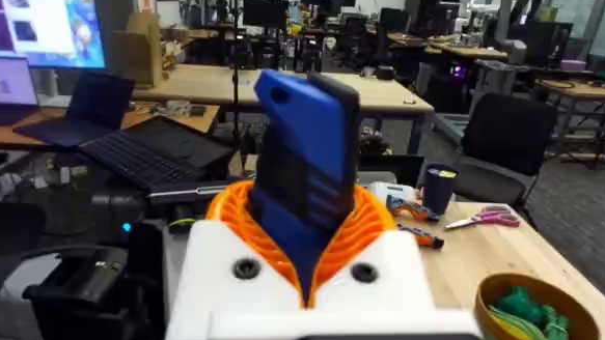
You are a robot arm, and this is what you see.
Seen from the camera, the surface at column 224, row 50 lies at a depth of 4.0 metres.
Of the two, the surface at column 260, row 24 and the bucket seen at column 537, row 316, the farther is the surface at column 260, row 24.
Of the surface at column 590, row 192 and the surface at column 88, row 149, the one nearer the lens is the surface at column 88, row 149.
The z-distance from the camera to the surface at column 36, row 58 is 1.8 metres.
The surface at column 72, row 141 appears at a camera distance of 1.4 metres.
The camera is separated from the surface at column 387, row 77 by 2.5 metres.
